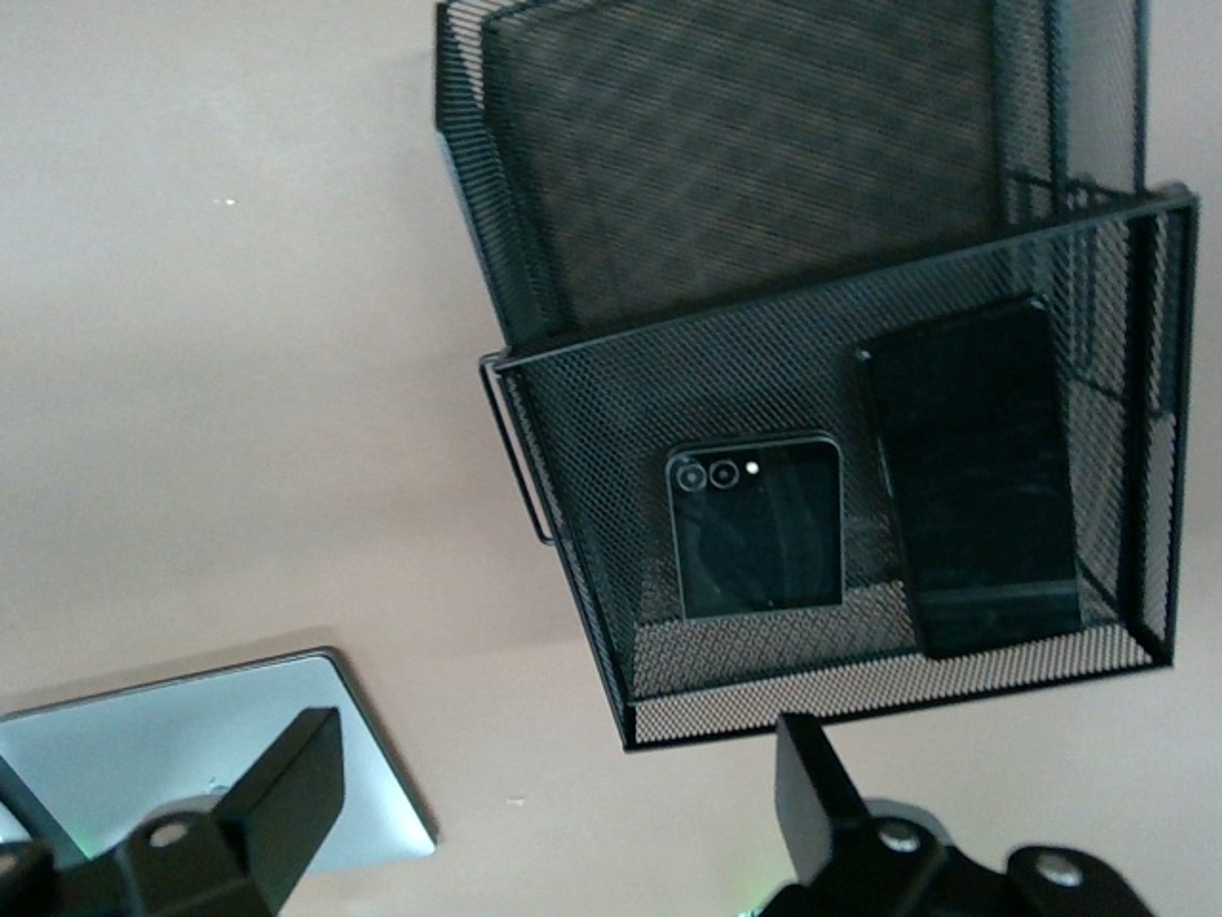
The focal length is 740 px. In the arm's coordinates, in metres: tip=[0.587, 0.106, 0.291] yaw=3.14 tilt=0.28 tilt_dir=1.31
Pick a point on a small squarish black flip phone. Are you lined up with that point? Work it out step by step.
Small squarish black flip phone: at (758, 526)
Spot straight below the gripper: (614, 452)
Gap right in the picture ≈ 0.061 m
Gap up in the picture ≈ -0.028 m
Picture right, in the arm's axes = (cos(yaw), sin(yaw)) = (cos(3.14), sin(3.14)) = (-1.000, 0.002)
Picture up, in the arm's axes = (-sin(yaw), cos(yaw)) = (-0.002, -1.000)
Move = gap right · picture right + gap up · picture up = 0.061 · (-1.000, 0.002) + (-0.028) · (-0.002, -1.000) = (-0.061, 0.028) m
Goal = tip + move = (0.587, 0.106) + (-0.061, 0.028) = (0.526, 0.134) m
Distance to move = √((-0.061)² + 0.028²) = 0.067 m
Lined up (within 0.02 m)? 0.067 ≥ 0.02, so no
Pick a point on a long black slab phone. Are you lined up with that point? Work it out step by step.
Long black slab phone: at (976, 478)
Spot straight below the gripper: (614, 452)
Gap right in the picture ≈ 0.149 m
Gap up in the picture ≈ -0.006 m
Picture right, in the arm's axes = (cos(yaw), sin(yaw)) = (cos(3.14), sin(3.14)) = (-1.000, 0.002)
Picture up, in the arm's axes = (-sin(yaw), cos(yaw)) = (-0.002, -1.000)
Move = gap right · picture right + gap up · picture up = 0.149 · (-1.000, 0.002) + (-0.006) · (-0.002, -1.000) = (-0.149, 0.006) m
Goal = tip + move = (0.587, 0.106) + (-0.149, 0.006) = (0.438, 0.112) m
Distance to move = √((-0.149)² + 0.006²) = 0.149 m
Lined up (within 0.02 m)? 0.149 ≥ 0.02, so no
